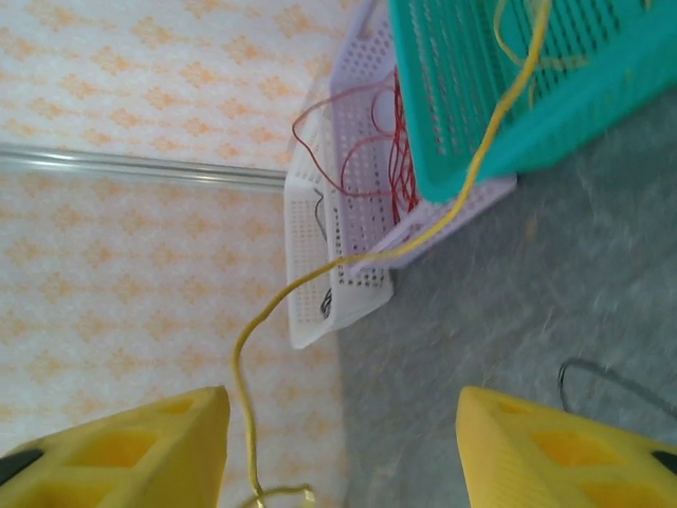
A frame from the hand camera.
Is the spot at pixel (495,323) further back in the scene than the spot at pixel (148,40)?
A: No
B: Yes
A: No
How much depth separates the spot at pixel (454,230) from the spot at pixel (352,490)?
A: 0.37 m
B: 0.27 m
B: 0.27 m
Distance of the spot at pixel (352,490) relative to the spot at pixel (148,40)?
A: 0.79 m
B: 0.40 m
A: 0.79 m
What distance is there between the spot at pixel (454,230) and the spot at pixel (190,186)?
A: 0.66 m
B: 0.37 m
A: 0.66 m
